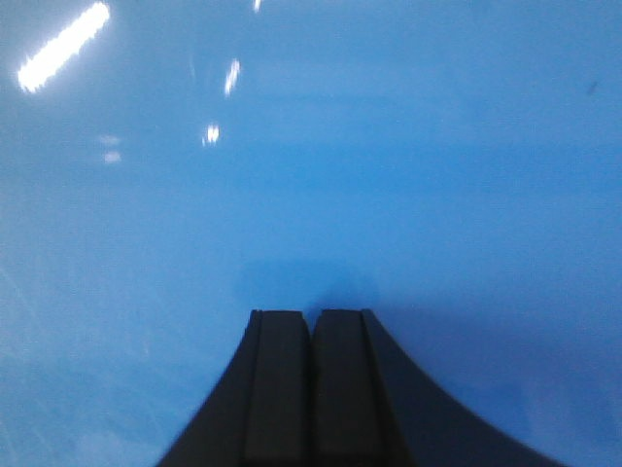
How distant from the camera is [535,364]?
0.406 feet

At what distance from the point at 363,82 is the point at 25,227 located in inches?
4.16

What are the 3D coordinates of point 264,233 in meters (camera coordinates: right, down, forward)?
(-0.013, 0.005, 0.135)

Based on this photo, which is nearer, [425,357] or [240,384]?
[240,384]

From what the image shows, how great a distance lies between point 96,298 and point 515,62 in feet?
0.449

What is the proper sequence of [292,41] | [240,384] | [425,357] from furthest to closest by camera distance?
[292,41], [425,357], [240,384]

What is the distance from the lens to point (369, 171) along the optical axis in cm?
13.8

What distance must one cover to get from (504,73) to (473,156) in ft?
0.089

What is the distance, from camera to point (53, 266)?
135 mm

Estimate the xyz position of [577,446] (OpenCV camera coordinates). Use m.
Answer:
(0.066, 0.056, 0.119)

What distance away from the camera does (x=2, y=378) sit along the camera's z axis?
0.550ft

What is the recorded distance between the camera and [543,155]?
5.40 inches

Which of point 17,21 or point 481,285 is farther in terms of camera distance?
point 17,21

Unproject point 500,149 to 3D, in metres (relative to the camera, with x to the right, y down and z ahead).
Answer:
(0.054, -0.019, 0.138)

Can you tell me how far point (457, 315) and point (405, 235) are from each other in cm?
2.5

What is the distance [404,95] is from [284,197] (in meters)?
0.047

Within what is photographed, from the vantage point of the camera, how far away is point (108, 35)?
0.149m

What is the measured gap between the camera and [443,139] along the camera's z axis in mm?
139

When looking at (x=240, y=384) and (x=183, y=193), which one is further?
(x=183, y=193)

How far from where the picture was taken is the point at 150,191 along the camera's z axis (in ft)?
0.453

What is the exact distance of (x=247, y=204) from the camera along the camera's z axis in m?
0.137

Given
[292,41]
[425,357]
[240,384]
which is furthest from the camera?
[292,41]

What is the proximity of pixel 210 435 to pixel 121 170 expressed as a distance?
0.093 metres
